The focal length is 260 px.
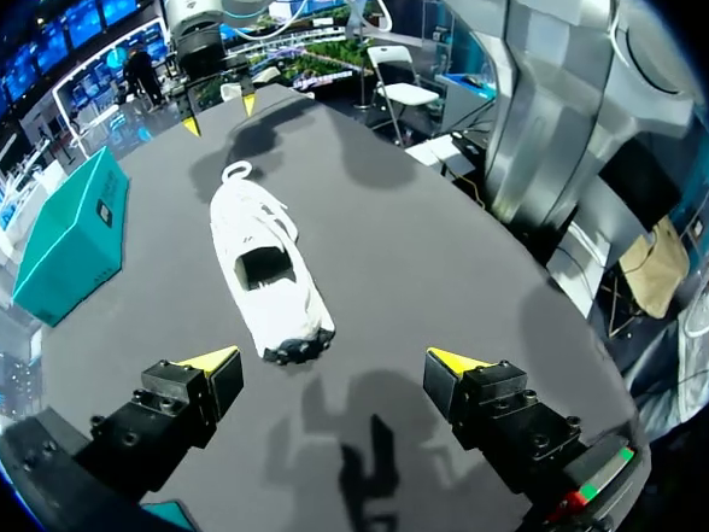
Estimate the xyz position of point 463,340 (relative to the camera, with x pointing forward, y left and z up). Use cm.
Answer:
(27.7, -13.1, -8.9)

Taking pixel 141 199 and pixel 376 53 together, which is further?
pixel 376 53

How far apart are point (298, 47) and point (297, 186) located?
2.27 meters

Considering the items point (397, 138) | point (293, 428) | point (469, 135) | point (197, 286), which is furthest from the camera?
point (397, 138)

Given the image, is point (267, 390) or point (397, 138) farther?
point (397, 138)

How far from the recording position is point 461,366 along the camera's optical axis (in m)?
0.08

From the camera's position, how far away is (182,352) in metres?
0.26

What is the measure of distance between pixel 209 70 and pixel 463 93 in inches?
41.20

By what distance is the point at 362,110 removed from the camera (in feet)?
7.07

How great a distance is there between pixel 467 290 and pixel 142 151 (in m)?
1.00

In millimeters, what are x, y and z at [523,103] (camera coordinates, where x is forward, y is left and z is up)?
(420, -416, 388)

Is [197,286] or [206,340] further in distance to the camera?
[197,286]

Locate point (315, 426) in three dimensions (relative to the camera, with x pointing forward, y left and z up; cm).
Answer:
(22.7, 3.9, -16.8)

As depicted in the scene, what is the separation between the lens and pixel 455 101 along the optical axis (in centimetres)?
94.1

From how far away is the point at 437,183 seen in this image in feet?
1.40

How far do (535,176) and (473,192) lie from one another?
0.27 m

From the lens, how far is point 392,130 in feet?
6.24

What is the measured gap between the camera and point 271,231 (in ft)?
0.82

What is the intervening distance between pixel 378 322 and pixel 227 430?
21.9cm

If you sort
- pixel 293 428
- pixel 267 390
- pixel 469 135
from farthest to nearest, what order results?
pixel 469 135 → pixel 267 390 → pixel 293 428

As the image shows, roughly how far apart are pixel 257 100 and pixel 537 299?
93.0 cm

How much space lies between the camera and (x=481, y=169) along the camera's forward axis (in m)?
0.81

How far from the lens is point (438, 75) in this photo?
3.035 ft
